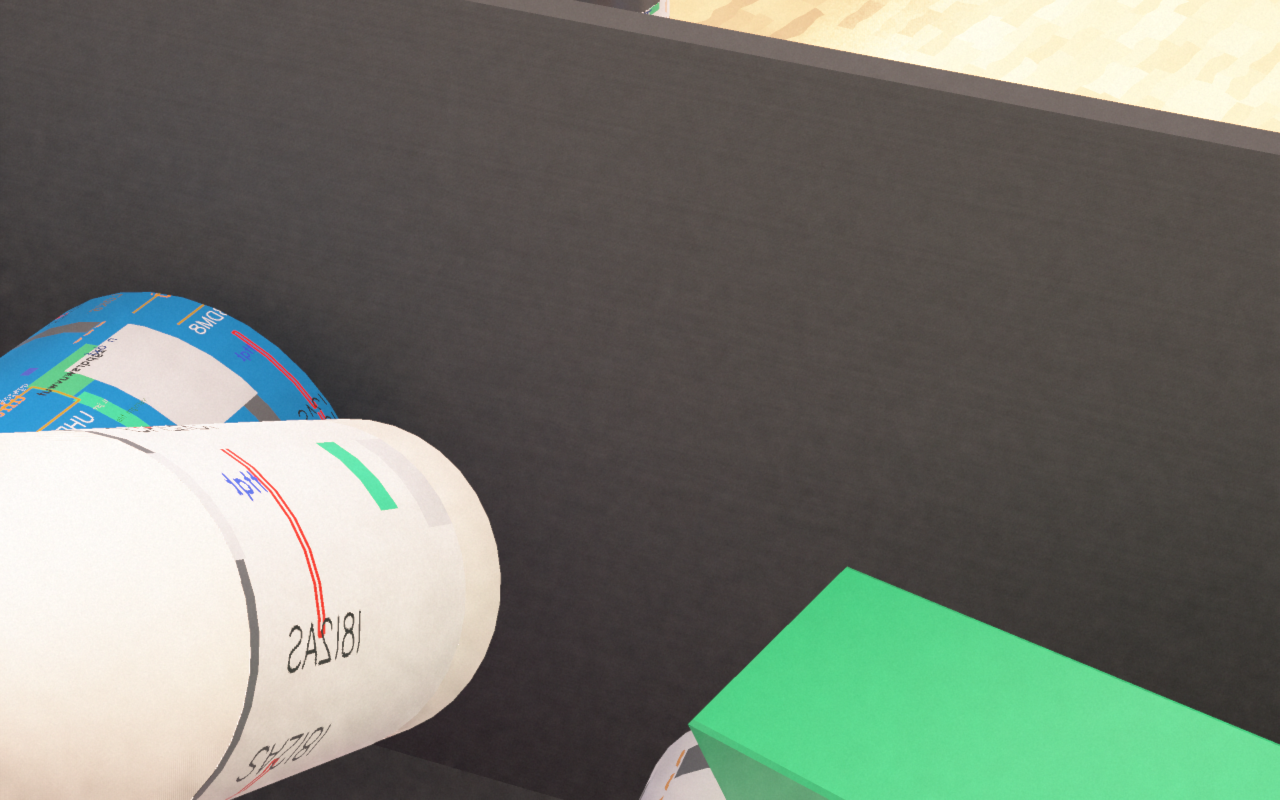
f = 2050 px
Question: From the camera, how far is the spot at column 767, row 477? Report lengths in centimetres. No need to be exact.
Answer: The distance between the camera and the spot at column 767, row 477 comes out to 40 cm.

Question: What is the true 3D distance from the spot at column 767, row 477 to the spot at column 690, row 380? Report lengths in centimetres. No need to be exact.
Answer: The distance of the spot at column 767, row 477 from the spot at column 690, row 380 is about 3 cm.

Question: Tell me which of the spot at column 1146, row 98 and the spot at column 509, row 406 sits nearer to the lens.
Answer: Of the spot at column 1146, row 98 and the spot at column 509, row 406, the one in front from the camera's view is the spot at column 509, row 406.

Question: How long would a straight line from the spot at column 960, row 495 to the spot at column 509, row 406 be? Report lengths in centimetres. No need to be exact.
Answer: Measured in 3D, the distance from the spot at column 960, row 495 to the spot at column 509, row 406 is 9 cm.

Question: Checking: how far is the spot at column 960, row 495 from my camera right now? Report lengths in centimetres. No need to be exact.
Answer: The spot at column 960, row 495 appears at a camera distance of 39 cm.

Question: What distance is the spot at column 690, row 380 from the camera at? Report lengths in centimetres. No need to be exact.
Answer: Along the camera's viewing axis, the spot at column 690, row 380 is 39 cm out.

